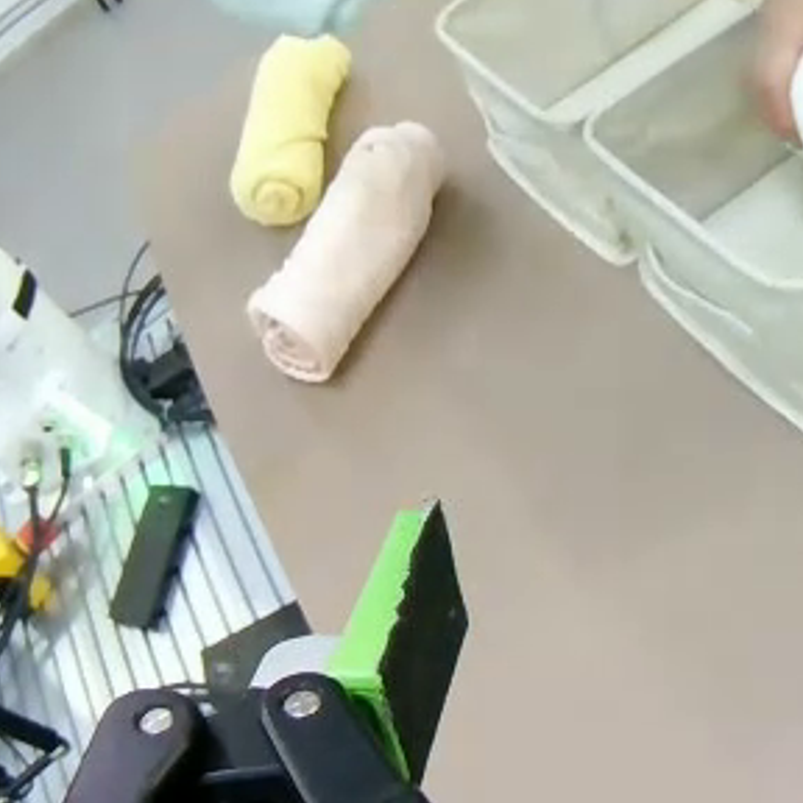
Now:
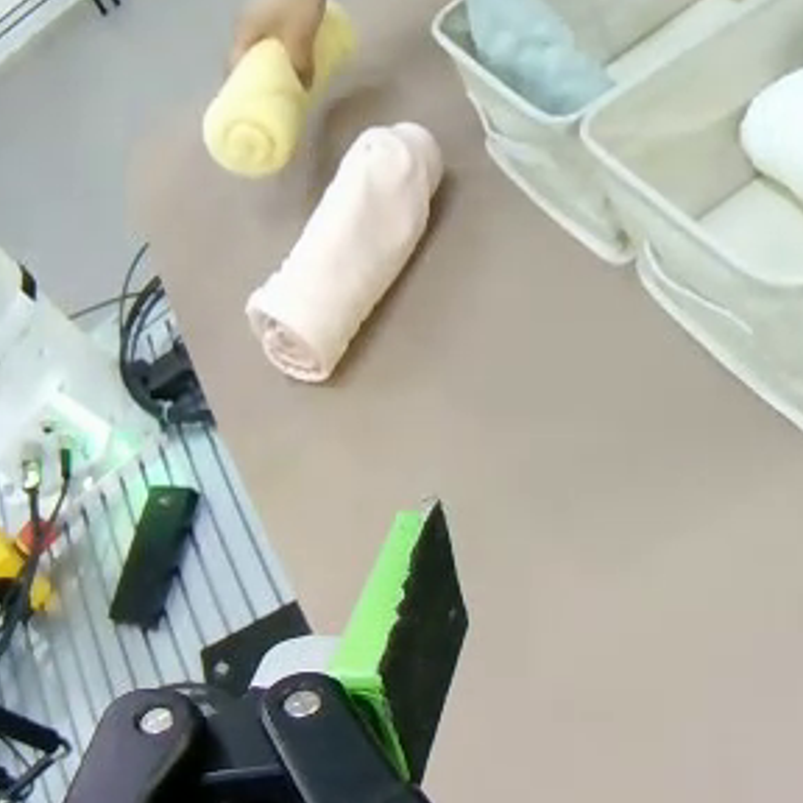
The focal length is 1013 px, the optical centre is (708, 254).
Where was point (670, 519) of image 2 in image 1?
[671, 522]
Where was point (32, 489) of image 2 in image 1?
[31, 487]
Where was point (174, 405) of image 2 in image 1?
[174, 404]
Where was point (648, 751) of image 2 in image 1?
[648, 754]
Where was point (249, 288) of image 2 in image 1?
[250, 288]
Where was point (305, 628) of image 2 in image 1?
[305, 628]
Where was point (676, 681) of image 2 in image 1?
[676, 684]
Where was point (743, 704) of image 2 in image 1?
[743, 707]
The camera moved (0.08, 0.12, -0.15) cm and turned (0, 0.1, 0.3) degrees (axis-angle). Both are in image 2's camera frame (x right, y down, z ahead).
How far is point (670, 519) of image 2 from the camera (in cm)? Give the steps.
Same point in image 1: (671, 522)
Lens distortion: small
Without the rotation = (671, 522) rotated by (0, -0.1, -0.3) degrees = (671, 522)
Shift in y = 522 - 519 = 3 px, too small to triangulate
Depth by eye ≈ 60.7 cm
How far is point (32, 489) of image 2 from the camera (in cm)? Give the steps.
Same point in image 1: (31, 487)
Lens distortion: too large to triangulate
Depth by eye ≈ 85.7 cm
